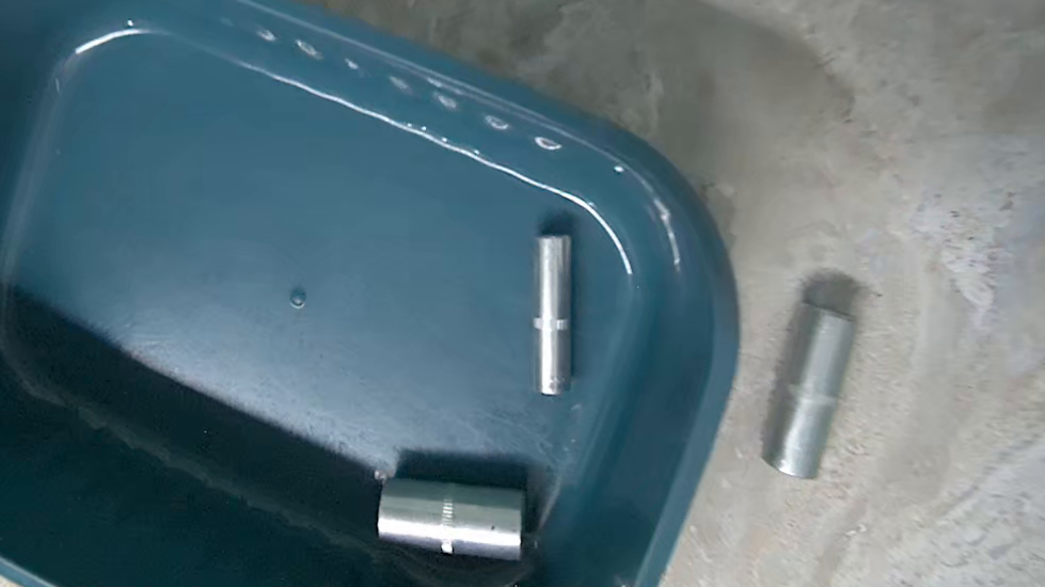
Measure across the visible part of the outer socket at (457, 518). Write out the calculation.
Real size ≈ 4.6 cm
Edge pixels: (379, 511), (522, 525)
Size in the image = √((522 − 379)² + (525 − 511)²) = 144 px
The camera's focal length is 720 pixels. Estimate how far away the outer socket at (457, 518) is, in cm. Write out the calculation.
Depth = focal length × real size / size in the image = 720 × 4.6 / 144 = 23.0 cm
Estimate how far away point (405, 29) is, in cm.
23.5
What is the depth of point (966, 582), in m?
0.222
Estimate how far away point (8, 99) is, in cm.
24.7
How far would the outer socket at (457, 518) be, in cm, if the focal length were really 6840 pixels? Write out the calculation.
Depth = focal length × real size / size in the image = 6840 × 4.6 / 144 = 218.5 cm
